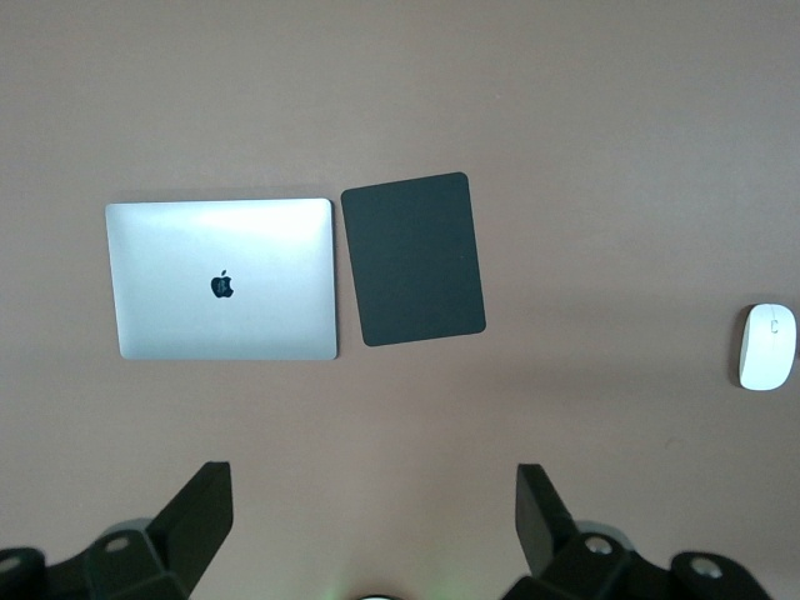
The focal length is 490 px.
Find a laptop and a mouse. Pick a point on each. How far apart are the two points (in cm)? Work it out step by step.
Laptop: at (225, 280), depth ≈ 63.9 cm
Mouse: at (765, 348), depth ≈ 59.8 cm
Offset in the image plane ≈ 69.2 cm
Depth offset = 63.9 − 59.8 = 4.1 cm
Straight-line distance = √(offset in the image plane² + depth offset²) = √(69.2² + 4.1²) = 69.3 cm
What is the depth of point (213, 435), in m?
0.68
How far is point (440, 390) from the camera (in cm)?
65.2
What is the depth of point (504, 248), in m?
0.62
